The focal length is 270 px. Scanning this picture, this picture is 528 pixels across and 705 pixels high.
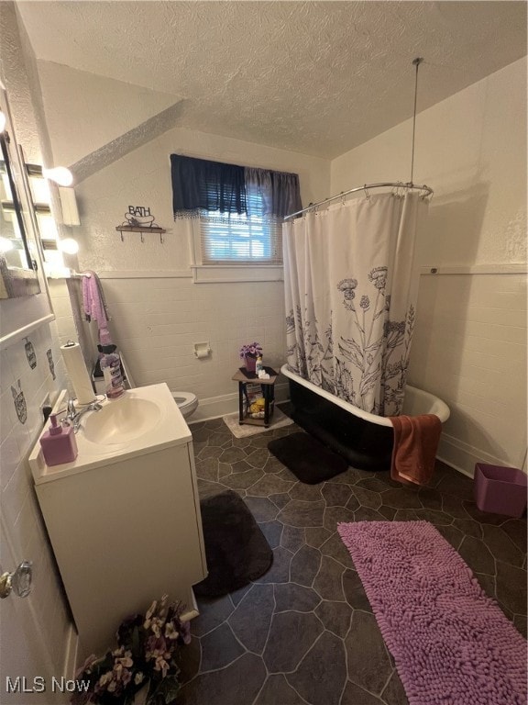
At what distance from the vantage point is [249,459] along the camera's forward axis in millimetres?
2182

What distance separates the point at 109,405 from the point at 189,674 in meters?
1.12

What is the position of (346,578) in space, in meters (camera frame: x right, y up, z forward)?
(0.40, -1.10, 1.32)

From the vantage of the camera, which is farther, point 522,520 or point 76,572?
point 522,520

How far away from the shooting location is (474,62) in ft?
5.12

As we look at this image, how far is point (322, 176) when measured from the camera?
283 cm

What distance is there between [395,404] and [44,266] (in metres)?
2.40

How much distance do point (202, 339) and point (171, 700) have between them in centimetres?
220

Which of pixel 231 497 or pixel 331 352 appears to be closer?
pixel 231 497

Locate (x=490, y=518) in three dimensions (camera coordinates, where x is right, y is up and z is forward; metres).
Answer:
(1.35, -0.99, 1.62)

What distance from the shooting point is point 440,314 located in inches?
81.7

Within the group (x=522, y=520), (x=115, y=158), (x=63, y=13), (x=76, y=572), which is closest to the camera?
(x=76, y=572)

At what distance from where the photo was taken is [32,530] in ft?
2.77

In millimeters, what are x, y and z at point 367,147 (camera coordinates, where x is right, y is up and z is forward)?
(929, 1845, 2449)

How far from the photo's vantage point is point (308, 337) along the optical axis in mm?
2447

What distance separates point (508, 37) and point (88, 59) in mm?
2251

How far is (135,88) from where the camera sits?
1764 millimetres

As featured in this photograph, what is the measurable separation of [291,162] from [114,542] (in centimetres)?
314

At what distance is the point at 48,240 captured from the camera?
1497 millimetres

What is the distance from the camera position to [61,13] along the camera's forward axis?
49.6 inches

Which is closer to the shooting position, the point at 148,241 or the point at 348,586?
the point at 348,586

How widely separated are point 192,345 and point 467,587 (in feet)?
7.99

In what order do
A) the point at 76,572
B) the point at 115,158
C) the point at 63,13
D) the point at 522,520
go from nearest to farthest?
the point at 76,572
the point at 63,13
the point at 522,520
the point at 115,158
